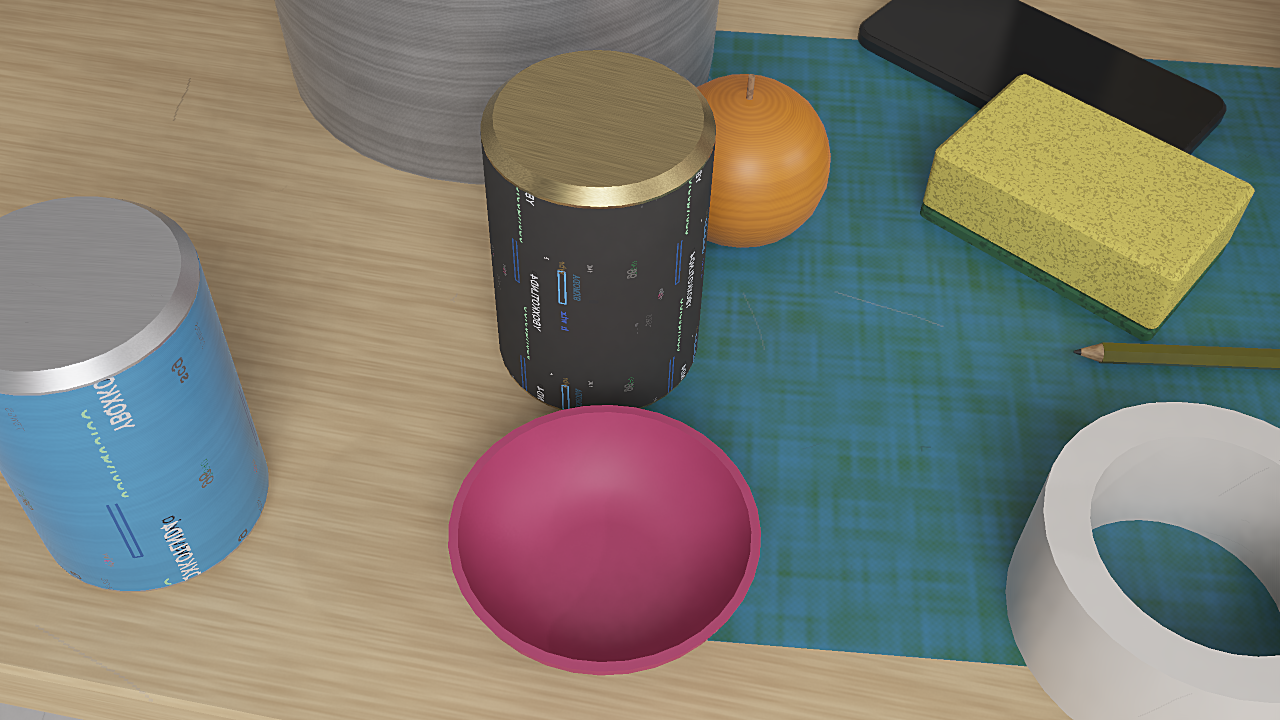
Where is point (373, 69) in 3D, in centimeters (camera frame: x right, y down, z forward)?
(-10.4, -11.4, 51.5)

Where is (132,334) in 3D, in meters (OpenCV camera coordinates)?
(-0.135, -0.007, 0.350)

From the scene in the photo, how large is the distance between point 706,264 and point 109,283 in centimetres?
23.7

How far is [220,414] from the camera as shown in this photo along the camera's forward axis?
39.4 centimetres

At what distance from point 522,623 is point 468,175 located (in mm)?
213

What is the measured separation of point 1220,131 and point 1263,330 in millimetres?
119

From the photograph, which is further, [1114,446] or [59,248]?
[1114,446]

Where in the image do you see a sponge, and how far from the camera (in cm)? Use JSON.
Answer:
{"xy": [1084, 204], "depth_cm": 49.8}

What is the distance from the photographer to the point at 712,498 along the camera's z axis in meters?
0.432

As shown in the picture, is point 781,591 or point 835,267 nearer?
point 781,591

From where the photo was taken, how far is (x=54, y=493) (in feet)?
1.239

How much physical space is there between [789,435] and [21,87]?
0.377 m

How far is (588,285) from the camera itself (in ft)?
1.368

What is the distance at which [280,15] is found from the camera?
1.803ft

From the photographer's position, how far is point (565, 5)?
1.598ft

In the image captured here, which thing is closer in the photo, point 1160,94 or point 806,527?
point 806,527

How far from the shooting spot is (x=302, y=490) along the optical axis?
17.75 inches

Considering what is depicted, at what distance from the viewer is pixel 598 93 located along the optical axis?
0.418 m
